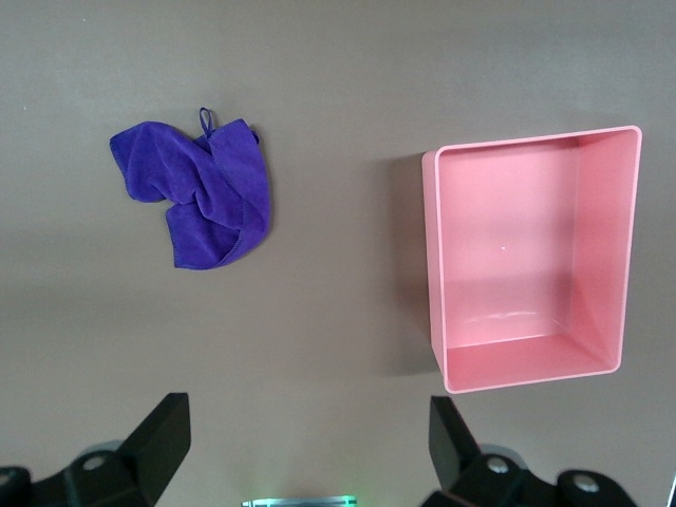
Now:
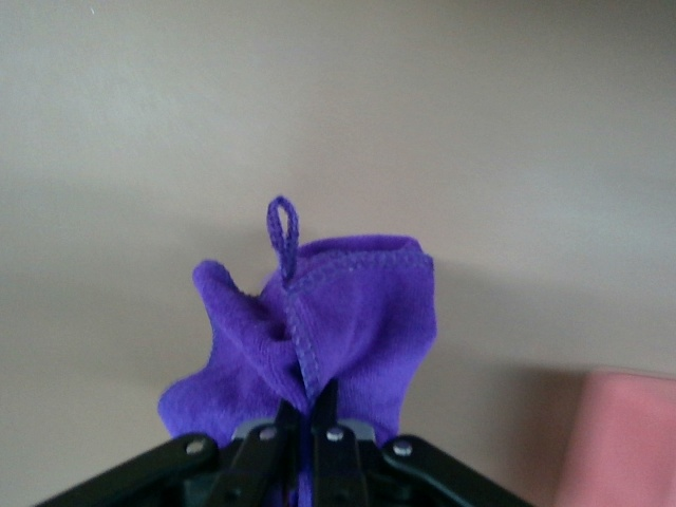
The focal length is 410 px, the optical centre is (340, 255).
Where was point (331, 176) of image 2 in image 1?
[240, 80]
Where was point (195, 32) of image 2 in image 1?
[143, 18]
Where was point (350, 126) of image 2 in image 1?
[241, 49]
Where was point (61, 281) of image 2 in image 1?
[117, 178]
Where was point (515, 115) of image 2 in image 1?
[330, 17]
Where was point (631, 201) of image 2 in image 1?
[409, 49]
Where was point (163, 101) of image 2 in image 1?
[139, 63]
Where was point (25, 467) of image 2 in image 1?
[130, 285]
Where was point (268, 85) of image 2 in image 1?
[191, 38]
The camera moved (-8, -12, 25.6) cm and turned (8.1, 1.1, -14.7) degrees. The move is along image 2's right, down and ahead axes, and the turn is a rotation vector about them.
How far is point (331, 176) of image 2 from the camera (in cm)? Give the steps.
In image 1: (240, 80)
Lens distortion: small
With the camera's turn undone = (240, 80) rotated by (-8.1, -1.1, 14.7) degrees = (275, 125)
Disparity in x = 275 − 331 = -56 px
Pixels from centre = 275 − 340 = -65 px
Depth = (focal length × move right − pixels from centre × move ahead) / disparity = (410 × (-8) − (-65) × 25.6) / (-56) = (-3280 − (-1664)) / (-56) = -1616 / (-56) = 28.9 cm
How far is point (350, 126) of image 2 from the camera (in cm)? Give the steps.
In image 1: (241, 49)
Lens distortion: small
With the camera's turn undone = (241, 49) rotated by (-8.1, -1.1, 14.7) degrees = (284, 98)
Disparity in x = 284 − 350 = -66 px
Pixels from centre = 284 − 340 = -56 px
Depth = (focal length × move right − pixels from centre × move ahead) / disparity = (410 × (-8) − (-56) × 25.6) / (-66) = (-3280 − (-1433.6)) / (-66) = -1846.4 / (-66) = 28.0 cm
